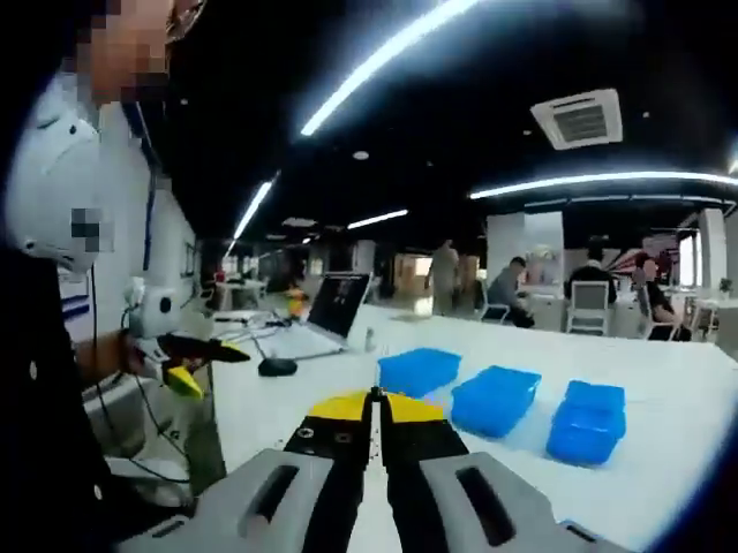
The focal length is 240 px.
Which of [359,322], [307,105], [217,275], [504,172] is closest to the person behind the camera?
[359,322]

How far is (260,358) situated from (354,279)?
1.337 feet

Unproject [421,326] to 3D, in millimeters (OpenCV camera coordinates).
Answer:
(221, 228, 1121)

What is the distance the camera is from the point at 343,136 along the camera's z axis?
264.8 centimetres

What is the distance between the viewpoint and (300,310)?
1212 millimetres

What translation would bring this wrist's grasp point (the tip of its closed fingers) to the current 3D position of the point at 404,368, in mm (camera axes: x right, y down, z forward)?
(49, 128, 345)

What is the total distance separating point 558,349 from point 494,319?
84.22 inches

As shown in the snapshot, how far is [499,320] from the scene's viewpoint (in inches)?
99.45

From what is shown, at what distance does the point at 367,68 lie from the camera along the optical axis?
4.568 ft

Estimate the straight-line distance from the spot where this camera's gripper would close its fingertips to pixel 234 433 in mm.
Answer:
312

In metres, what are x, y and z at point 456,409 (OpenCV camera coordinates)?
(0.133, 0.214, 0.341)

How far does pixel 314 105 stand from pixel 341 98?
42.7 centimetres

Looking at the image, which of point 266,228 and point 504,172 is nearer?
point 504,172

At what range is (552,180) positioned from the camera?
2.711 m

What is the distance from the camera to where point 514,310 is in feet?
8.166

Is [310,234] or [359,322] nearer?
[359,322]

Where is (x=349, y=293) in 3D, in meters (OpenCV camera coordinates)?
(-0.082, 0.050, 0.816)

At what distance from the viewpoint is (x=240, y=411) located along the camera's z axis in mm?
326

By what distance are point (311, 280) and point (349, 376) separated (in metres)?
4.838

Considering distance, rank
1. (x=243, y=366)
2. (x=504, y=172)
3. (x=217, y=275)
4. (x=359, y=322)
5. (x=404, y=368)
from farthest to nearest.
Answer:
(x=217, y=275) → (x=504, y=172) → (x=359, y=322) → (x=243, y=366) → (x=404, y=368)

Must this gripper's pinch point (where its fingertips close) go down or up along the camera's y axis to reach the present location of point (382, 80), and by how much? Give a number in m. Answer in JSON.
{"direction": "up", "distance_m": 1.821}

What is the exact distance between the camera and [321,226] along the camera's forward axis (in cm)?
521.2

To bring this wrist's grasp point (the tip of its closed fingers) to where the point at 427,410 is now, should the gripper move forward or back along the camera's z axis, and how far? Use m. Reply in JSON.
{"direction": "back", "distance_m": 0.038}

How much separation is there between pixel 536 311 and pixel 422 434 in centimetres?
327.0

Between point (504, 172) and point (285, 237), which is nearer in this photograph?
point (504, 172)

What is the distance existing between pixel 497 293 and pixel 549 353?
2279 millimetres

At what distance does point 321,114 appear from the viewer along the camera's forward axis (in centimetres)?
200.8
